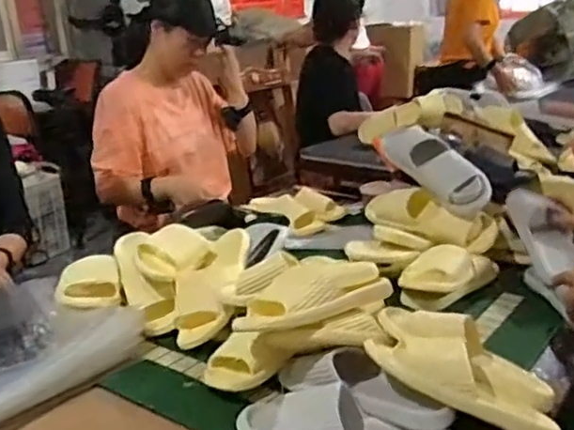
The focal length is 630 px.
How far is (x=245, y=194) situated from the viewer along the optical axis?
2174 millimetres

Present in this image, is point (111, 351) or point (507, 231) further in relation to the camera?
point (507, 231)

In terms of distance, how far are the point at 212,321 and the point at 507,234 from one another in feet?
2.365

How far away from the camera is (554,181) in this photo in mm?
1480

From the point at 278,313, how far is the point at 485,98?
1.599 meters

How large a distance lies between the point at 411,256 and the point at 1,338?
740mm

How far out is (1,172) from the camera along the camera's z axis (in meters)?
1.492

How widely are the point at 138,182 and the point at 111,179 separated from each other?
101mm

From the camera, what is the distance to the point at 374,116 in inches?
85.24

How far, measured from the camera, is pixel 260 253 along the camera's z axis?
115.4 cm

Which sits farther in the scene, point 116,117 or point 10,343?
point 116,117

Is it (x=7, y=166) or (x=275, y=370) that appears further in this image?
(x=7, y=166)

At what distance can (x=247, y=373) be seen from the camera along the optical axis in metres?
0.888

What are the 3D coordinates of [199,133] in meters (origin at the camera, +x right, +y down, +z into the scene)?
(-0.259, -0.241, 1.886)

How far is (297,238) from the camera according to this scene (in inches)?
63.49

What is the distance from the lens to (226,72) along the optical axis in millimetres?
1950

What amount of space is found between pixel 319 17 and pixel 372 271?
1881mm

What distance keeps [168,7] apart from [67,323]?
1147 millimetres

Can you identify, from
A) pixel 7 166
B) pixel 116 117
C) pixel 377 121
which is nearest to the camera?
pixel 7 166

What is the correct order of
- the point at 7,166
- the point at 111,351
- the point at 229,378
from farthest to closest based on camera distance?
the point at 7,166 → the point at 111,351 → the point at 229,378

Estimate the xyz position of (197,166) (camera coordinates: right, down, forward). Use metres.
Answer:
(-0.261, -0.142, 1.859)

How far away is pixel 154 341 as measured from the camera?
1.084 m

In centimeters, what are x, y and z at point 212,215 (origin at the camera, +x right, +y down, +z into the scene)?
(-15.6, 0.1, 133.4)
